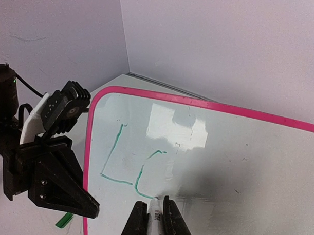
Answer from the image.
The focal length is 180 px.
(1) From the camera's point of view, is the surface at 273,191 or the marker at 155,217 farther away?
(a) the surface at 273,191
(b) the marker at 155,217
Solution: a
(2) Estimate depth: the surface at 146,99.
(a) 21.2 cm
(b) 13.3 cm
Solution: b
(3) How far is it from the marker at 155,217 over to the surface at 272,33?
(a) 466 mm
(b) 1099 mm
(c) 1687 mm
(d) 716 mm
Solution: a
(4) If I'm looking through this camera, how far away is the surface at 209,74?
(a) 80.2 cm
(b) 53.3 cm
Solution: b
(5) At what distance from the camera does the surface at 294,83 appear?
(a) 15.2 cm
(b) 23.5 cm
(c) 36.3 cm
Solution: c
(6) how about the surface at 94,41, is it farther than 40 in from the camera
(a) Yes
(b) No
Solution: b
